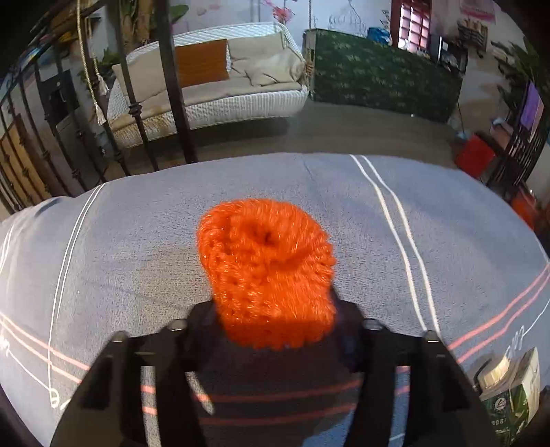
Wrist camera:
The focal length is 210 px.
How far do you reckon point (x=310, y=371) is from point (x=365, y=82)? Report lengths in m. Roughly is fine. My estimate is 2.2 m.
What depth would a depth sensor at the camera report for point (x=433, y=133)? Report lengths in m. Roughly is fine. Maybe 1.4 m.
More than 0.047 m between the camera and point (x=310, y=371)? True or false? true
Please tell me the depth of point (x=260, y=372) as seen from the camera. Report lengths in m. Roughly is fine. Close to 0.1 m.
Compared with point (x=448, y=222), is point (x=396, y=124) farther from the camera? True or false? true
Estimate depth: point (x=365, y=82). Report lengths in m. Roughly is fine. That's 1.5 m.
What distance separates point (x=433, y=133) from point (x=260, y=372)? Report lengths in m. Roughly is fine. approx 2.3 m
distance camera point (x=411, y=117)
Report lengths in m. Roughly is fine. The depth is 1.7 m.
